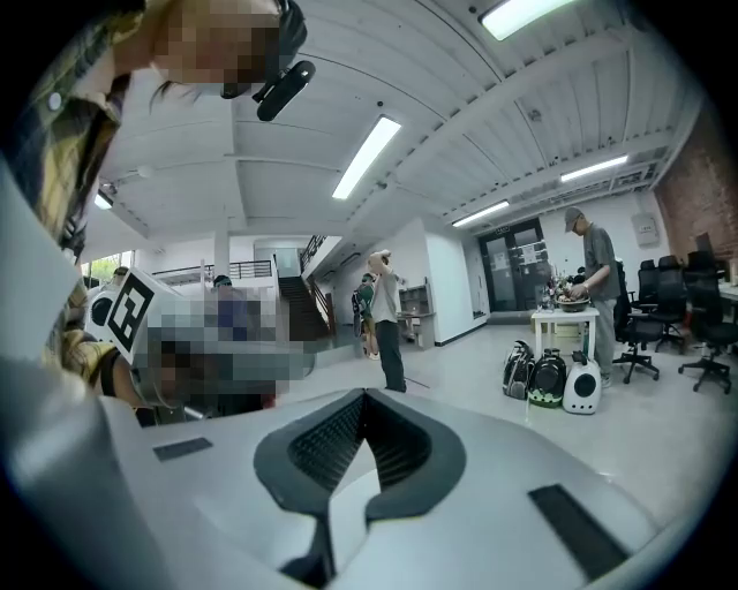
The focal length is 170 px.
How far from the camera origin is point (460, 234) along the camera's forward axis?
414.5 cm

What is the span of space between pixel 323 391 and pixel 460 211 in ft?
14.027

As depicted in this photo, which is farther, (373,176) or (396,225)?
(396,225)

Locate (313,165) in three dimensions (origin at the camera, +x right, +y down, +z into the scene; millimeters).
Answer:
(-654, -1622, 1708)

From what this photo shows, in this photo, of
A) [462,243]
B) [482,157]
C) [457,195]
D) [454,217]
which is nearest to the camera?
[482,157]

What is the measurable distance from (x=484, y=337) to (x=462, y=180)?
10.180ft

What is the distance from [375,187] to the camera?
2.439m

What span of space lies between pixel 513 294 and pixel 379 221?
400.5 cm

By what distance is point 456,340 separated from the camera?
11.621 ft

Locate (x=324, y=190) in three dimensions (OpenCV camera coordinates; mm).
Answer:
(-663, -1691, 2346)

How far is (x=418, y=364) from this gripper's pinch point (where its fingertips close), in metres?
2.813

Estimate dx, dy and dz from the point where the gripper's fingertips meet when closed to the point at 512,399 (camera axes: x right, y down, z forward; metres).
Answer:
(1.350, 0.855, 1.111)

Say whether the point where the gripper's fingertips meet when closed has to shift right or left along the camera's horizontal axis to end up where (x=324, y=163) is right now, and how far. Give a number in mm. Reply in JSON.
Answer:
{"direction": "left", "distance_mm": 533}

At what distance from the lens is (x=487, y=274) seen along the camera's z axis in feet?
14.818

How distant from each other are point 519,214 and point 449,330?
326.2 cm

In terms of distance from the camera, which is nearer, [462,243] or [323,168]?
[323,168]

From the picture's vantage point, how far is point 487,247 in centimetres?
438.0

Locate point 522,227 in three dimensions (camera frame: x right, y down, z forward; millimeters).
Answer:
(3966, -1906, 3397)

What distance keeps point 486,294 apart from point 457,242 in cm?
187.6

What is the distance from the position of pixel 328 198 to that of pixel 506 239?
458.3cm

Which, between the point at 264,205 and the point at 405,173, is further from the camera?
the point at 264,205

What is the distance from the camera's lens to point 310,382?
2.481 m

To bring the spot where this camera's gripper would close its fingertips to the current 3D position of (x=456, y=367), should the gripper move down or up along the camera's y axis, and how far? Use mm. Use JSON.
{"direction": "down", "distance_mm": 882}

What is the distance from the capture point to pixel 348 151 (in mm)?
1666

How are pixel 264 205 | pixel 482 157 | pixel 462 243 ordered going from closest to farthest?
pixel 482 157, pixel 264 205, pixel 462 243

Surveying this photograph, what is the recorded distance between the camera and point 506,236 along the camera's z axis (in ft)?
12.530

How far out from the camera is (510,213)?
10.747ft
